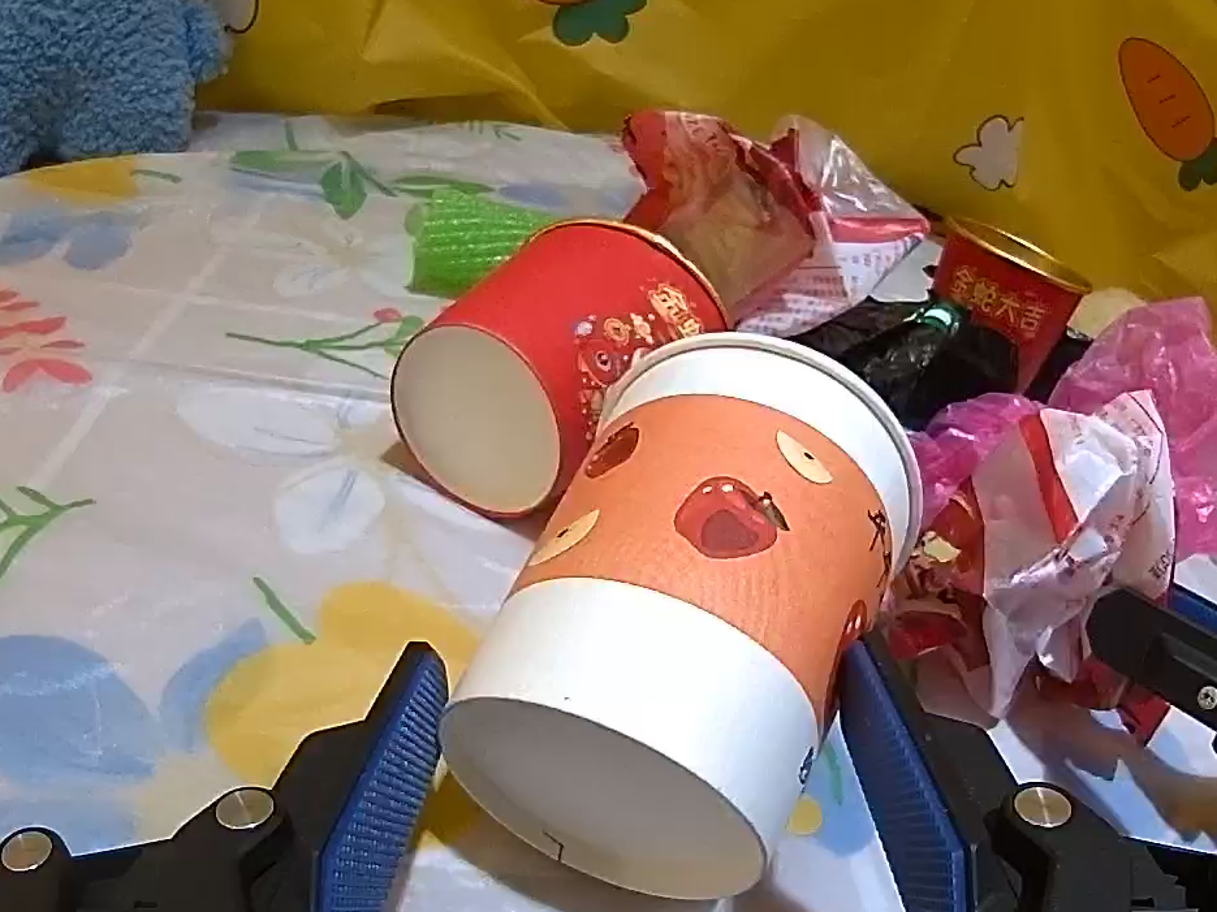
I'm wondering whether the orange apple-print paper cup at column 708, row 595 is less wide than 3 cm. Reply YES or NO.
NO
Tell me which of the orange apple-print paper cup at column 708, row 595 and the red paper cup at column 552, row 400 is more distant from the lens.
the red paper cup
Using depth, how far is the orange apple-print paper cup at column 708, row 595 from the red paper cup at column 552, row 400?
8.5 cm
